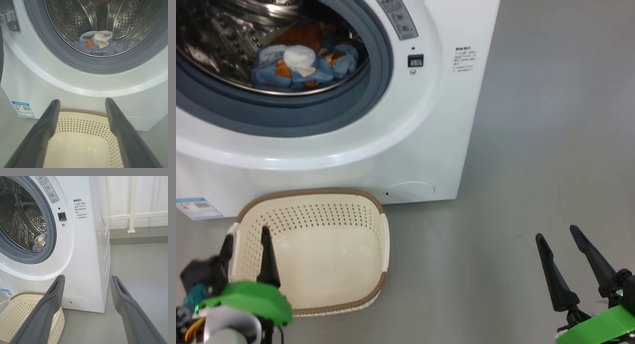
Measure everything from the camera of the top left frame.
**Question:** How far is the spot at pixel (19, 36) from me, looking through this camera, in cm? Tell me briefly.
**Answer:** About 25.3 cm.

**Question:** From where this photo was taken, how far away is the spot at pixel (153, 128), in cm? Tell me briefly.
**Answer:** Approximately 51.2 cm.

**Question:** Estimate the camera's range to the spot at pixel (82, 62). (Unit: cm) Answer in a sentence.
**Answer:** The camera is 29.8 cm from the spot at pixel (82, 62).

**Question:** Find the depth of the spot at pixel (74, 131). (Unit: cm) Answer in a sentence.
**Answer:** I'd estimate 47.1 cm.

**Question:** the depth at the spot at pixel (143, 90), in cm? Tell me briefly.
**Answer:** Around 31.7 cm.

**Question:** i need the depth for the spot at pixel (100, 104)
(Unit: cm) Tell me briefly.
**Answer:** Approximately 37.8 cm.

